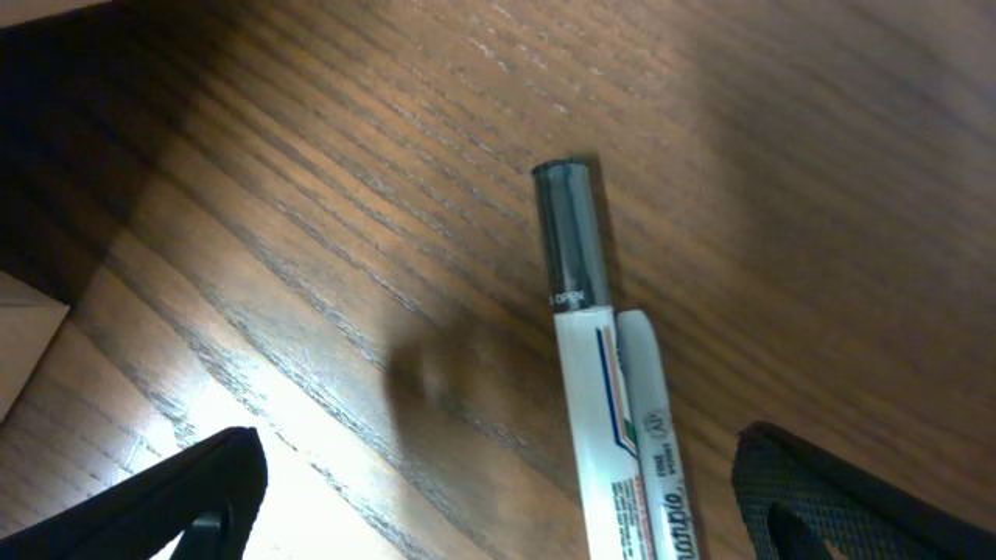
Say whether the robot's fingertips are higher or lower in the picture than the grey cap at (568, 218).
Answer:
Lower.
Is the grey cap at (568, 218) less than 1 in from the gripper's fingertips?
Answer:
No.
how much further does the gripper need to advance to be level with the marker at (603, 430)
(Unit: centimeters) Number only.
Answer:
2.4
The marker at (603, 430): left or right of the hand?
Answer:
right
